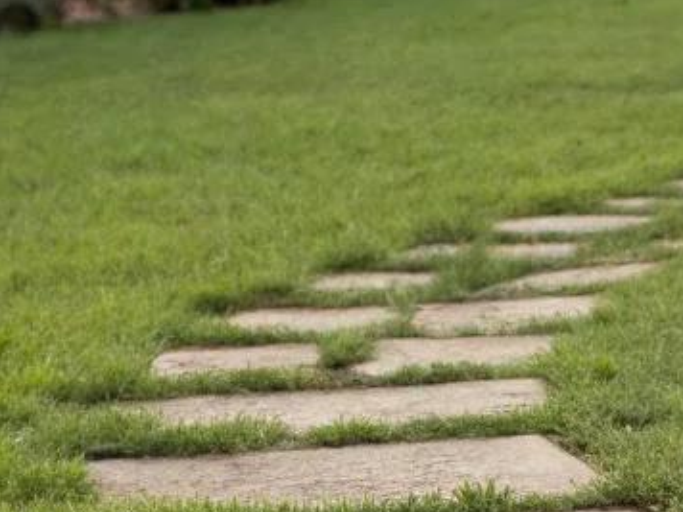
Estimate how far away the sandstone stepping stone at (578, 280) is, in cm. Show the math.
Opposite edges: (498, 289), (654, 271)
Real size ~ 31.7 cm
Size in pixels = sqrt((654 - 498)**2 + (289 - 271)**2) = 157 px
Focal length ~ 2130 px
Depth = focal length * real size / size in pixels = 2130 * 31.7 / 157 = 430.1 cm
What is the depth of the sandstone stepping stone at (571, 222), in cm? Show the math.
Opposite edges: (493, 236), (652, 215)
Real size ~ 36.6 cm
Size in pixels = sqrt((652 - 493)**2 + (236 - 215)**2) = 160 px
Depth = focal length * real size / size in pixels = 2130 * 36.6 / 160 = 487.2 cm
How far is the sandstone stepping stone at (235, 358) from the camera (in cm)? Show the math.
Opposite edges: (152, 364), (320, 356)
Real size ~ 28.7 cm
Size in pixels = sqrt((320 - 152)**2 + (364 - 356)**2) = 168 px
Depth = focal length * real size / size in pixels = 2130 * 28.7 / 168 = 363.9 cm
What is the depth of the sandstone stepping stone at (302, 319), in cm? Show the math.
Opposite edges: (228, 321), (388, 321)
Real size ~ 29.9 cm
Size in pixels = 388 - 228 = 160 px
Depth = focal length * real size / size in pixels = 2130 * 29.9 / 160 = 398.0 cm
